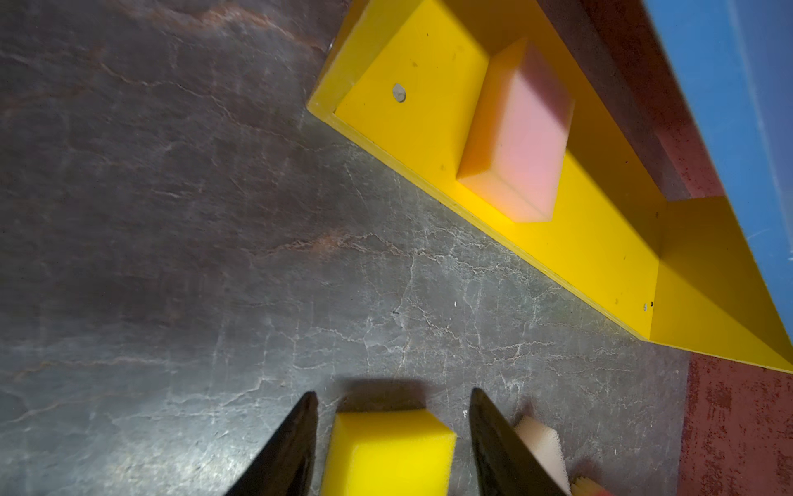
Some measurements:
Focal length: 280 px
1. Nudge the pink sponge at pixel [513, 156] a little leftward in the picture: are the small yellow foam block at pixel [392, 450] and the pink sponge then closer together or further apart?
closer together
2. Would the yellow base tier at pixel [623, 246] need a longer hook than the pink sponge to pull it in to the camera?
yes
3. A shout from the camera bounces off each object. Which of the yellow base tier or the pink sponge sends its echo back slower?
the yellow base tier
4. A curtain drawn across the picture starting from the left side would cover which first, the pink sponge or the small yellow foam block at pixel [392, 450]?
the small yellow foam block
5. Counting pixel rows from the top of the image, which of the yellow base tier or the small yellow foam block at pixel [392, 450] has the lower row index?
the yellow base tier
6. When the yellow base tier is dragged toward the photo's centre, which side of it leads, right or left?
left
